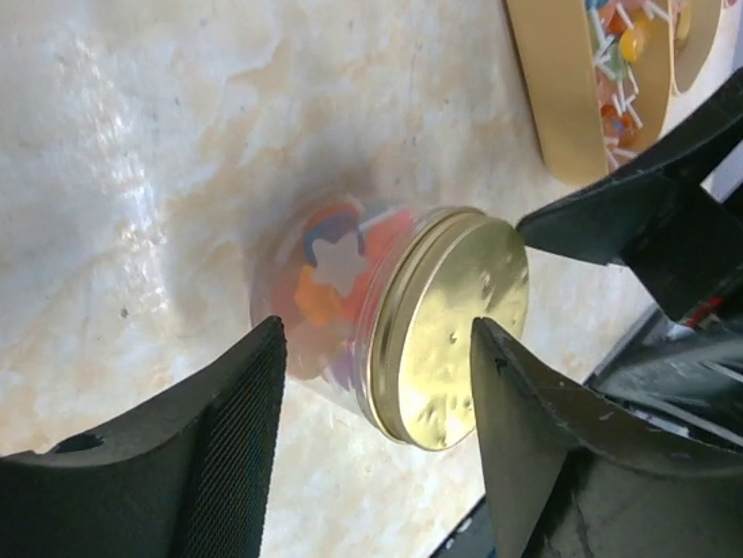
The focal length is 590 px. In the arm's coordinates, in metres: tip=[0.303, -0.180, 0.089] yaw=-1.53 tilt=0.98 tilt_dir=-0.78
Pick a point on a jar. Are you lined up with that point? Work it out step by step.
Jar: pixel (383, 273)
Going straight down, the gripper lands at: (214, 275)
Error right in the picture ≈ 0.022 m
Error up in the picture ≈ 0.007 m
Picture right, in the arm's axes = (cos(yaw), sin(yaw)) = (cos(-1.53), sin(-1.53)) = (0.041, -0.999)
Picture up, in the arm's axes = (-sin(yaw), cos(yaw)) = (0.999, 0.041)
Move = error right × picture right + error up × picture up = 0.022 × (0.041, -0.999) + 0.007 × (0.999, 0.041) = (0.008, -0.022) m
New position = tip + move = (0.303, -0.180) + (0.008, -0.022) = (0.311, -0.202) m
Length of the move = √(0.008² + (-0.022)²) = 0.023 m
Lined up (within 0.02 m)? 0.023 ≥ 0.02, so no
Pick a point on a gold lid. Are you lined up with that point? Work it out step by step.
Gold lid: pixel (458, 283)
Going straight down, the gripper lands at: (214, 275)
Error right in the picture ≈ 0.045 m
Error up in the picture ≈ 0.002 m
Picture right, in the arm's axes = (cos(yaw), sin(yaw)) = (cos(-1.53), sin(-1.53)) = (0.041, -0.999)
Picture up, in the arm's axes = (-sin(yaw), cos(yaw)) = (0.999, 0.041)
Move = error right × picture right + error up × picture up = 0.045 × (0.041, -0.999) + 0.002 × (0.999, 0.041) = (0.004, -0.045) m
New position = tip + move = (0.303, -0.180) + (0.004, -0.045) = (0.307, -0.225) m
Length of the move = √(0.004² + (-0.045)²) = 0.045 m
Lined up (within 0.02 m)? 0.045 ≥ 0.02, so no
